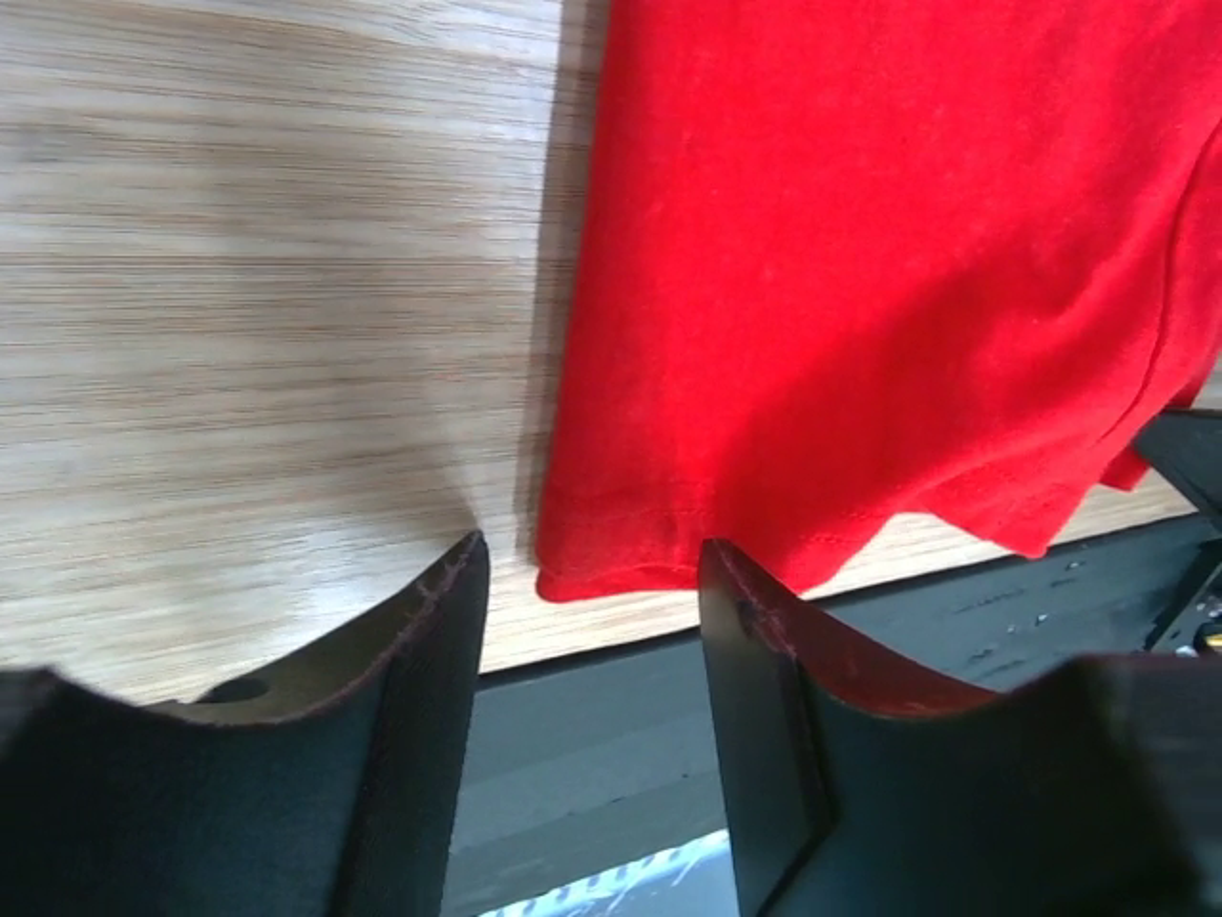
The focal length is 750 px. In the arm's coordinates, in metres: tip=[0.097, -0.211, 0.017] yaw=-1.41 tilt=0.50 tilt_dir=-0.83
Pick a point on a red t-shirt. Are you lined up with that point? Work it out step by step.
Red t-shirt: pixel (902, 268)
Going straight down, the gripper lands at: (594, 551)
Gap right in the image ≈ 0.070 m
Gap up in the image ≈ 0.046 m
Image right, in the arm's axes = (cos(yaw), sin(yaw)) = (cos(-1.41), sin(-1.41)) = (0.160, -0.987)
Image up, in the arm's axes = (-sin(yaw), cos(yaw)) = (0.987, 0.160)
Move = gap right * image right + gap up * image up = 0.070 * (0.160, -0.987) + 0.046 * (0.987, 0.160) = (0.057, -0.062) m
Target = tip + move = (0.097, -0.211) + (0.057, -0.062) = (0.154, -0.273) m
Distance to move = sqrt(0.057^2 + (-0.062)^2) = 0.084 m
Lined up (within 0.02 m)? 0.084 >= 0.02, so no
